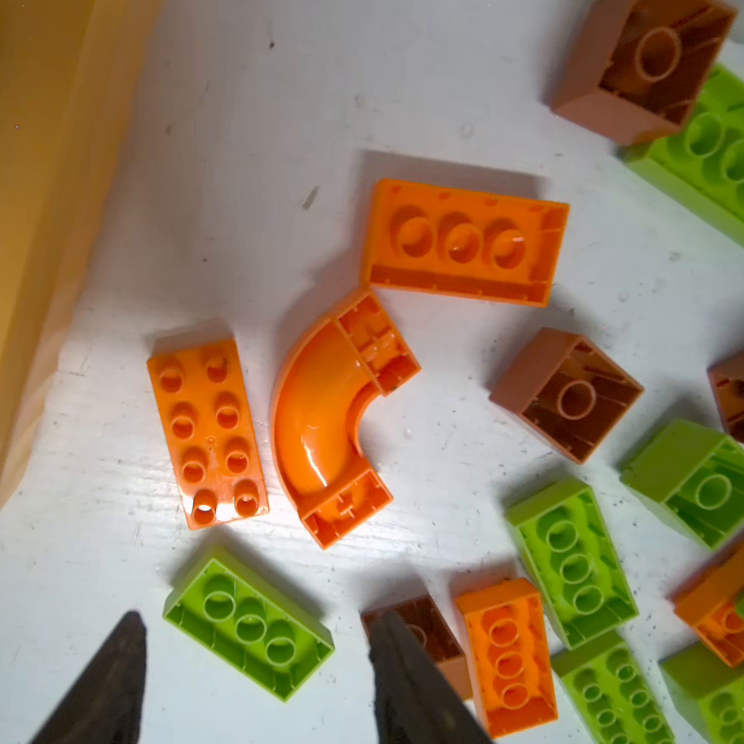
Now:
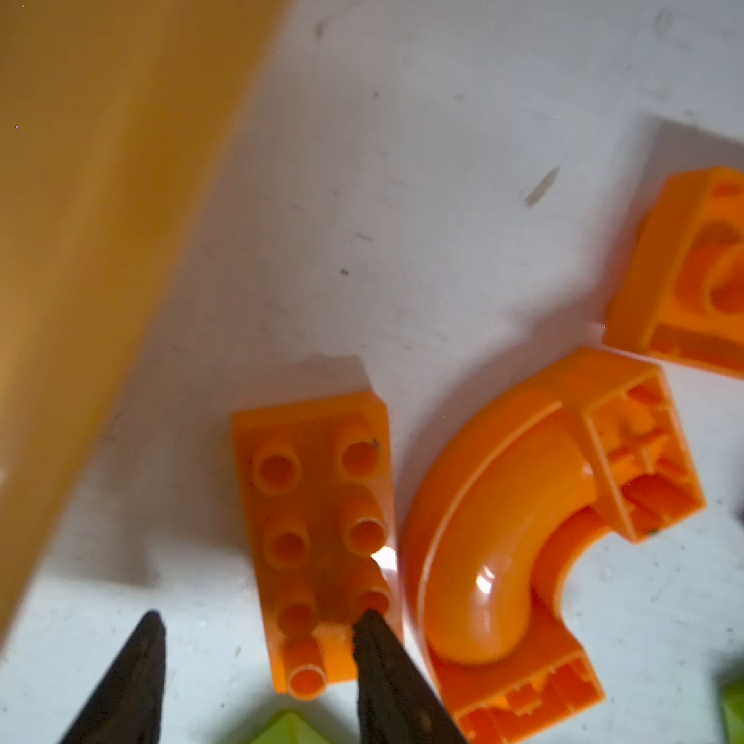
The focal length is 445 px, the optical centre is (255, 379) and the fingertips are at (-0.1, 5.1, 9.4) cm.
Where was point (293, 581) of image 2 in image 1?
[188, 451]
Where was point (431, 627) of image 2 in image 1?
[285, 472]
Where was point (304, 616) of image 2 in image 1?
[197, 472]
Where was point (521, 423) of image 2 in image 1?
[309, 335]
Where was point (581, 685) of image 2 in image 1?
[376, 491]
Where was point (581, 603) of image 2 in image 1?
[395, 455]
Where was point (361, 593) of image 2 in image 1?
[231, 450]
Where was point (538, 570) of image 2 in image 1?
[347, 428]
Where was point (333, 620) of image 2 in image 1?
[216, 473]
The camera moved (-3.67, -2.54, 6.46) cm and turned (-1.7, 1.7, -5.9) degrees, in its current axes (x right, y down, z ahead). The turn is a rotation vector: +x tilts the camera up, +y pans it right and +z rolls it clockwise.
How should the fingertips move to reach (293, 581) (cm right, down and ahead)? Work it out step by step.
In image 1: (188, 451)
Lens distortion: small
Without the rotation = (188, 451) rotated by (1.7, -1.7, 5.9) degrees = (168, 430)
Parallax in y = 430 − 581 = -151 px
Pixels from centre = 430 − 379 = 51 px
Depth = (focal length × move down − pixels from centre × move ahead) / parallax = (445 × (-2.54) − 51 × 6.46) / (-151) = (-1130.3 − 329.46) / (-151) = -1459.76 / (-151) = 9.7 cm
Right of the camera ≈ 0.8 cm
Down from the camera ≈ 4.1 cm
From the fingertips = (right, down, depth) − fingertips = (0.8, 4.1, 9.7) − (-0.1, 5.1, 9.4) = (0.9, -1.0, 0.3) cm
Is that point where the fingertips would close? maybe
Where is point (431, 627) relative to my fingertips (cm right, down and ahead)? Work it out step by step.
In image 1: (285, 472)
Lens distortion: small
Without the rotation = (285, 472) rotated by (1.7, -1.7, 5.9) degrees = (263, 460)
Parallax in x = 263 − 431 = -168 px
Pixels from centre = 263 − 255 = 8 px
Depth = (focal length × move right − pixels from centre × move ahead) / parallax = (445 × (-3.67) − 8 × 6.46) / (-168) = (-1633.15 − 51.68) / (-168) = -1684.83 / (-168) = 10.0 cm
Right of the camera ≈ 4.0 cm
Down from the camera ≈ 5.2 cm
From the fingertips = (right, down, depth) − fingertips = (4.0, 5.2, 10.0) − (-0.1, 5.1, 9.4) = (4.1, 0.1, 0.6) cm
Is that point where the fingertips would close? maybe
